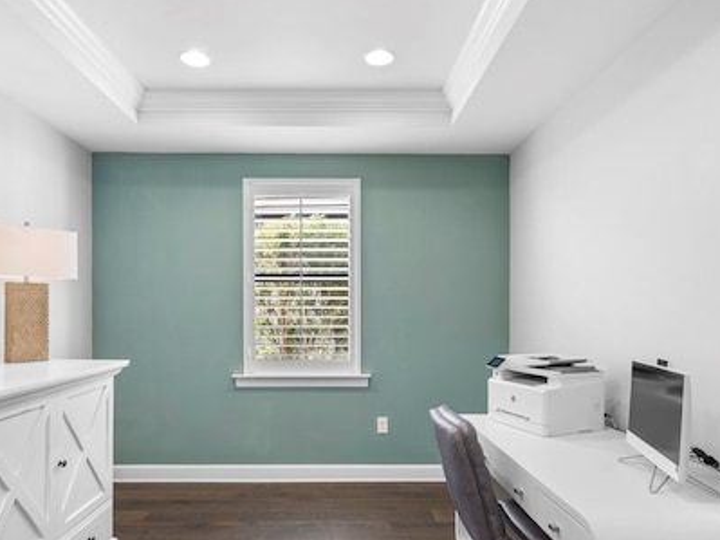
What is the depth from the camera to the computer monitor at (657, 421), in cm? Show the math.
Edges: (659, 363), (655, 469)
Actual span across the view ~ 32.1 cm
Span in pixels = sqrt((659 - 655)**2 + (469 - 363)**2) = 106 px
Focal length ~ 530 px
Distance = focal length * actual span / span in pixels = 530 * 32.1 / 106 = 160.5 cm
